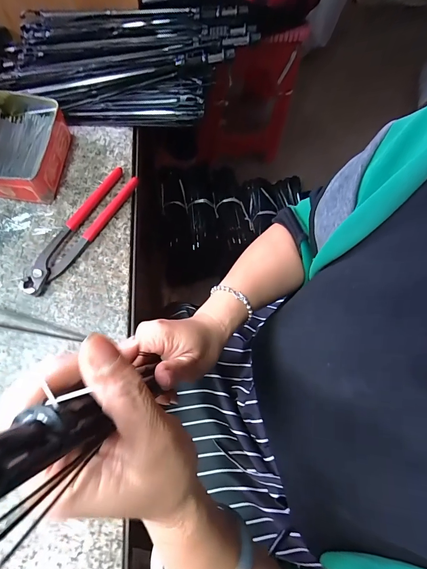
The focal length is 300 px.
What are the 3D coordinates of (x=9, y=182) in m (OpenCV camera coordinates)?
(-0.239, -0.117, 0.343)

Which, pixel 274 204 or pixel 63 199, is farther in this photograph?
pixel 274 204

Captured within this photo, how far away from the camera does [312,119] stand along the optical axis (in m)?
1.505

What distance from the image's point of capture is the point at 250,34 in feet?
1.414

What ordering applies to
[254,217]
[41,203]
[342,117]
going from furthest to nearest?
1. [342,117]
2. [254,217]
3. [41,203]

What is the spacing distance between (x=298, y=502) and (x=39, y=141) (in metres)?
0.521

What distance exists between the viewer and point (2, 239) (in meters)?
0.362

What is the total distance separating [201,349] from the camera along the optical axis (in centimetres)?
25.5

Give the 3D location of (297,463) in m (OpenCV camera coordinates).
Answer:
(0.081, 0.179, 0.290)

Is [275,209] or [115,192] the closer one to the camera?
[115,192]

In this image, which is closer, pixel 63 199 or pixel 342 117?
pixel 63 199

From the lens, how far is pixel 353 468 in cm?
20.8

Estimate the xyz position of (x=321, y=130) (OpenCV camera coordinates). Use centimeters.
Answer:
(49.2, -70.5, 156.0)

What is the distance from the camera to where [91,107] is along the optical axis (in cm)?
42.4

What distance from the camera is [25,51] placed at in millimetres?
437

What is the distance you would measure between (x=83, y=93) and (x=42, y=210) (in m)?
0.167

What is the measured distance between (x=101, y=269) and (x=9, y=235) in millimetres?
126

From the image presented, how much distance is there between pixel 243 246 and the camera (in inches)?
39.57

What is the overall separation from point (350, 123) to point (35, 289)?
1.816 metres

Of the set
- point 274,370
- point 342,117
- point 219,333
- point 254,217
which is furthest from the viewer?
point 342,117

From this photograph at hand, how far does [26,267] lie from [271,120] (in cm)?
130.9

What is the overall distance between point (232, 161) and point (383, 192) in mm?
1245

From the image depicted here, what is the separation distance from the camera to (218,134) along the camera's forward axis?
4.228 ft
